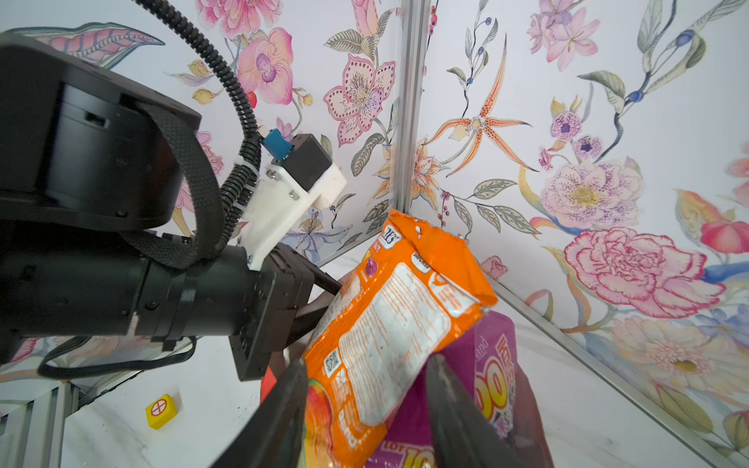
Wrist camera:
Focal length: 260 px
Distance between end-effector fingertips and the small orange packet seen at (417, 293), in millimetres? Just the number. 57
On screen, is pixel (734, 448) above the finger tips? no
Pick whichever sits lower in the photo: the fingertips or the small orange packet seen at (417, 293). the fingertips
